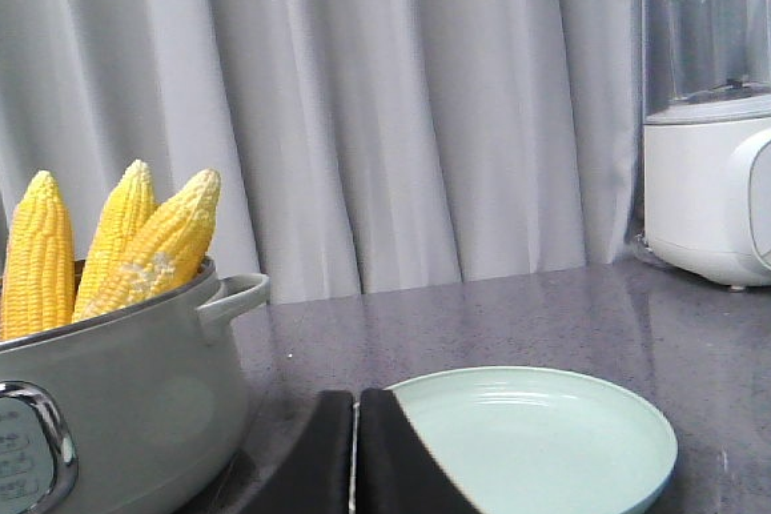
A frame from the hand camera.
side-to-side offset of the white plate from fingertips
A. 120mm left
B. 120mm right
B. 120mm right
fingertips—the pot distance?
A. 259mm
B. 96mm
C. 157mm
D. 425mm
A. 259mm
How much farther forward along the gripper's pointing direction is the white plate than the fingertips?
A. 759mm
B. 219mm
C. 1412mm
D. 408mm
B. 219mm
